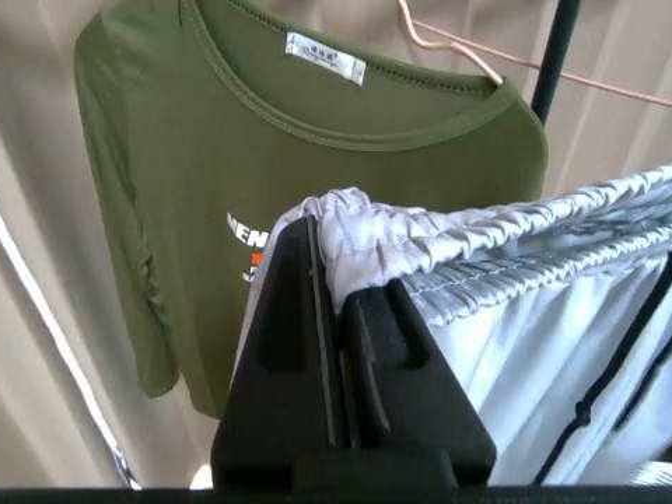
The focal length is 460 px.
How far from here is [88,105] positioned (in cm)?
43.4

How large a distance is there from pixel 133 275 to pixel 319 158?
0.34 m

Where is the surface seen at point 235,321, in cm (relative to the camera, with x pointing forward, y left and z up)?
(51.4, 11.5, -7.8)

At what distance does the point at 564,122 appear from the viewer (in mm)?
858

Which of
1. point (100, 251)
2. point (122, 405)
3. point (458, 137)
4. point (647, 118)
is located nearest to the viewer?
point (458, 137)

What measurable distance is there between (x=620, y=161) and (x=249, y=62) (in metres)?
0.96

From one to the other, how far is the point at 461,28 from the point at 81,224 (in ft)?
1.82

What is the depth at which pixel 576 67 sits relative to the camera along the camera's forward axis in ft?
2.62

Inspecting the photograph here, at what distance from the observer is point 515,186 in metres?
0.30

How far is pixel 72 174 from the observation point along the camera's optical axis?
0.49m

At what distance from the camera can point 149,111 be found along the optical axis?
15.89 inches

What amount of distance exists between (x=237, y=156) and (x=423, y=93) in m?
0.17

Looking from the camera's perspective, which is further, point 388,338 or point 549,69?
point 549,69

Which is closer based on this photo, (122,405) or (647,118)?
(122,405)

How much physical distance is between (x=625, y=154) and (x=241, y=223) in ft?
3.04

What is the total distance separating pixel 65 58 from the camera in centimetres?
44.6

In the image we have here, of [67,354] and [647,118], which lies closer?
[67,354]

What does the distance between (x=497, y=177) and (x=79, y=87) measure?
1.282ft

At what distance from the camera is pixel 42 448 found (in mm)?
724

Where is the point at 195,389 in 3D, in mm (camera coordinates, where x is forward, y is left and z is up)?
(644, 204, -198)

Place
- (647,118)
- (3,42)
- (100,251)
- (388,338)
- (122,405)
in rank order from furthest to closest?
(647,118) → (122,405) → (100,251) → (3,42) → (388,338)

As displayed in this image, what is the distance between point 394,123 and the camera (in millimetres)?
316

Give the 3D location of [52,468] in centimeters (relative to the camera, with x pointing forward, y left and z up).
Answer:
(76.2, 50.2, -38.4)
